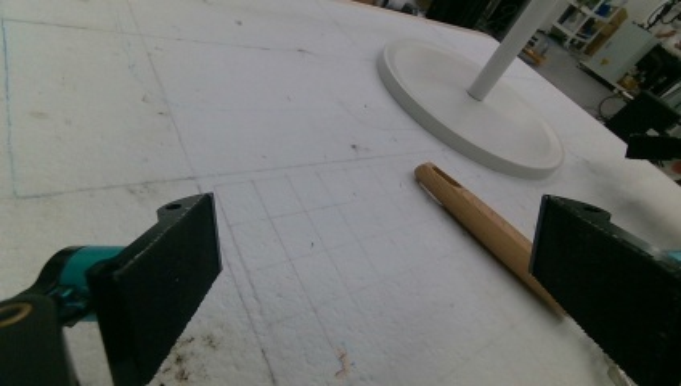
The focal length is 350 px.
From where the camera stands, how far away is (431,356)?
6.02 inches

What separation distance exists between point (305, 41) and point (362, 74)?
60 mm

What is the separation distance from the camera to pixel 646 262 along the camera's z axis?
0.212 feet

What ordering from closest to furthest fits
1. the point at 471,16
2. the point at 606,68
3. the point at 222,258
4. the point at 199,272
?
1. the point at 199,272
2. the point at 222,258
3. the point at 471,16
4. the point at 606,68

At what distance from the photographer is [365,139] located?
24.8 cm

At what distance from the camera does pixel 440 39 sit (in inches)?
19.70

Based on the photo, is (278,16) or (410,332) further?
(278,16)

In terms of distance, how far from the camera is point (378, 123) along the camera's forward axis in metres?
0.270

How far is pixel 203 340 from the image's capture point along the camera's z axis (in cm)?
12.2

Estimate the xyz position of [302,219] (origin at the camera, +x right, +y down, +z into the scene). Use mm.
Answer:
(-19, 13, 176)

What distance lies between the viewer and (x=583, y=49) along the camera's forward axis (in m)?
4.496

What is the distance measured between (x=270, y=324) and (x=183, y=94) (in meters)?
0.145

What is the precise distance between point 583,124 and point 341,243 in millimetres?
489

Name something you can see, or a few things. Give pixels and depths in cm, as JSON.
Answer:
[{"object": "handle", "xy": [482, 224], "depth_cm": 21.1}]

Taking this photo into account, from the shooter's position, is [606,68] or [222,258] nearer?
[222,258]

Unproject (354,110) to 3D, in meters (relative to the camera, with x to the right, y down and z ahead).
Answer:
(0.010, -0.064, 0.268)

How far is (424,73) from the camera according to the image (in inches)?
13.65

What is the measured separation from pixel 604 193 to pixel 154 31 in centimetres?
42.7
